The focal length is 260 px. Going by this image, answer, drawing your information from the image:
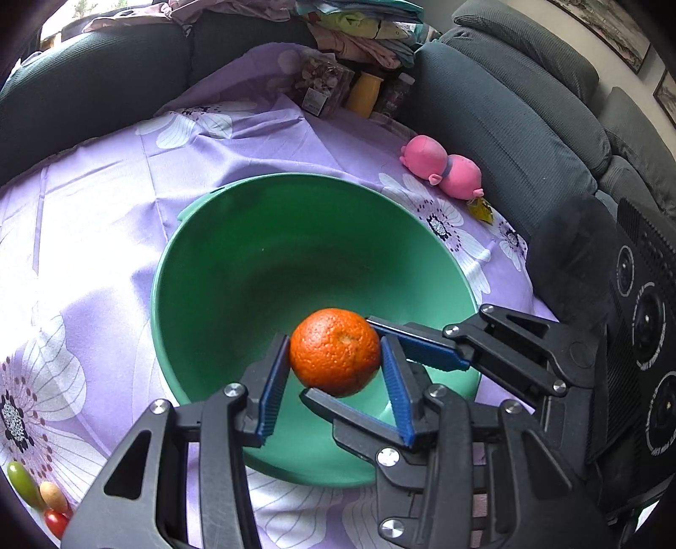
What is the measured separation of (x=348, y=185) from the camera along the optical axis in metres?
0.197

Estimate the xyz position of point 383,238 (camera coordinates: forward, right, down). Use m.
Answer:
(0.218, 0.038, -0.033)

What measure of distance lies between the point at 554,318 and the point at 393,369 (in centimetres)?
59.8

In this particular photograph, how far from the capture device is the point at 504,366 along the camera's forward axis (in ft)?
0.309

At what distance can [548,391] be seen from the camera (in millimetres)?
75

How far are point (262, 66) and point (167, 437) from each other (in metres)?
0.539

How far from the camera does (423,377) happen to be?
8.7 centimetres

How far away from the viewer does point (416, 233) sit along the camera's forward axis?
0.665ft

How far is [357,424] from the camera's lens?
0.084 metres

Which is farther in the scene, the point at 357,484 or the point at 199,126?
the point at 199,126

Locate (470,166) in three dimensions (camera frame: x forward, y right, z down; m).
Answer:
(0.427, 0.258, -0.216)

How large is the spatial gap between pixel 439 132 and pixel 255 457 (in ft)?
2.270

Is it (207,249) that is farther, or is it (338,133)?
(338,133)

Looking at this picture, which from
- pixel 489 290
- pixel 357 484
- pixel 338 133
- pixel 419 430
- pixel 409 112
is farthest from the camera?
pixel 409 112

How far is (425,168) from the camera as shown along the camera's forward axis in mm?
432

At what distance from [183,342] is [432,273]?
0.184 metres

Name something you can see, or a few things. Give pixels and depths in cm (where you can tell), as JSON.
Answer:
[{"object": "pink pig toy", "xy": [442, 168], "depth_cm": 43.0}, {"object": "yellow bottle", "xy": [365, 93], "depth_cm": 50.9}, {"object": "red tomato", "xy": [55, 522]}, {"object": "dark sofa", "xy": [507, 97], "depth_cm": 46.2}, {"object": "green fruit", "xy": [23, 482]}, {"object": "green bowl", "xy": [237, 236], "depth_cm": 17.8}]

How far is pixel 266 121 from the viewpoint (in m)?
0.324
